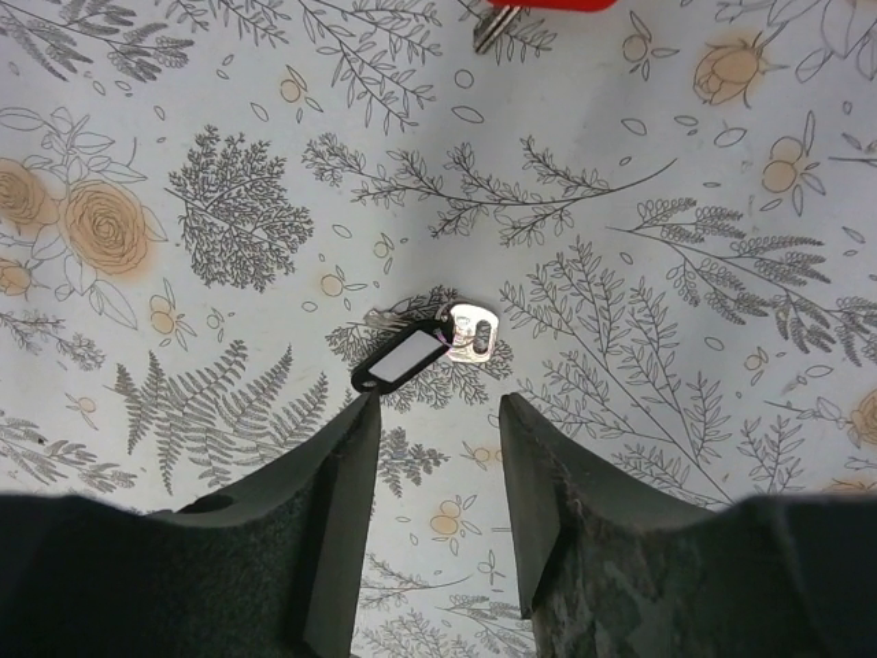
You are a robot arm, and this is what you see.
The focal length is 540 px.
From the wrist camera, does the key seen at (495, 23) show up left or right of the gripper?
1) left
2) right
2) right
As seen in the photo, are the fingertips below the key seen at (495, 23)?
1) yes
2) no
1) yes
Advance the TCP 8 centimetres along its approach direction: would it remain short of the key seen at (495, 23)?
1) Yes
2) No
1) Yes
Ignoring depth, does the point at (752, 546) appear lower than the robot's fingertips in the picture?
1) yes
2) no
1) yes
